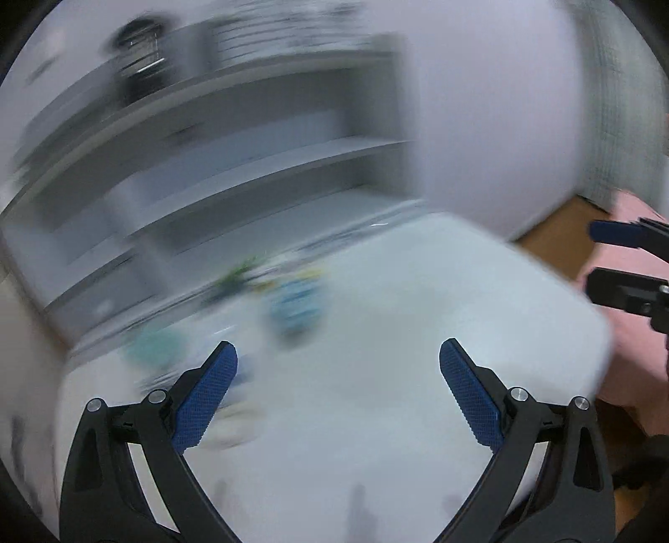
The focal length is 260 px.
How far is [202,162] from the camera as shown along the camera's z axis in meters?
0.40

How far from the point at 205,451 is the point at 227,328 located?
15.3 centimetres

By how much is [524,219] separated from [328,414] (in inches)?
61.50

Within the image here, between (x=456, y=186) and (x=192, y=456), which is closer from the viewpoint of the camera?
(x=192, y=456)

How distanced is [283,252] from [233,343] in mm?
175

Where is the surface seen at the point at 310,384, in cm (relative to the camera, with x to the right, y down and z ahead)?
(-2.3, 10.6, 22.3)

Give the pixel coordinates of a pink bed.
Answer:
(635,326)

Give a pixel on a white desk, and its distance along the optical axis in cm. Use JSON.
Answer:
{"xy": [376, 376], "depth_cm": 22.0}

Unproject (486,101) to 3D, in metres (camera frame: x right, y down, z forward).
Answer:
(0.532, -0.595, 0.639)

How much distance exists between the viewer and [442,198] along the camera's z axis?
777 mm

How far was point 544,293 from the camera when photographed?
24.9cm

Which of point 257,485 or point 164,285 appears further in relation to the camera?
point 164,285

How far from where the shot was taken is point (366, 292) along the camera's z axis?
0.31m

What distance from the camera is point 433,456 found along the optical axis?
152 millimetres

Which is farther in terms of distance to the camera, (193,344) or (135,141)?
(135,141)

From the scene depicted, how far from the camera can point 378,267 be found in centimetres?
34.0

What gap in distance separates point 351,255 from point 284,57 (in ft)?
1.00

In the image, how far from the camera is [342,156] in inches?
14.78

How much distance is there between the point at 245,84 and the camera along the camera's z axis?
355 millimetres

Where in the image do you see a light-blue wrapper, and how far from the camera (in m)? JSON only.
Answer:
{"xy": [297, 302], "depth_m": 0.266}
